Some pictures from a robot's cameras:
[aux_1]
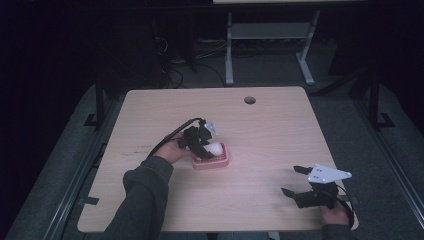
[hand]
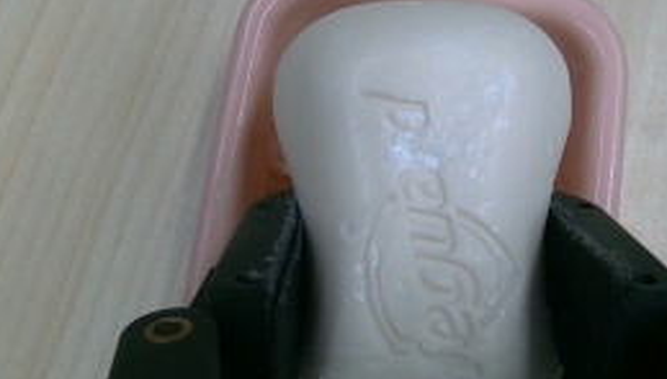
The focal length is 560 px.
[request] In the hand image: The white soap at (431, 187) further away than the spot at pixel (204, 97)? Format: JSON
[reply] {"estimate": false}
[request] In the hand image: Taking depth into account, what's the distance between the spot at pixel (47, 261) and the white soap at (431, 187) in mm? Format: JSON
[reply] {"estimate_mm": 124}
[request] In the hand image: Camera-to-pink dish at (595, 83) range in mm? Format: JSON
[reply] {"estimate_mm": 116}
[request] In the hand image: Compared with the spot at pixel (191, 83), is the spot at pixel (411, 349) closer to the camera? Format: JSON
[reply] {"estimate": true}
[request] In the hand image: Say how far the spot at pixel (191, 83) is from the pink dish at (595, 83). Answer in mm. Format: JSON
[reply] {"estimate_mm": 105}
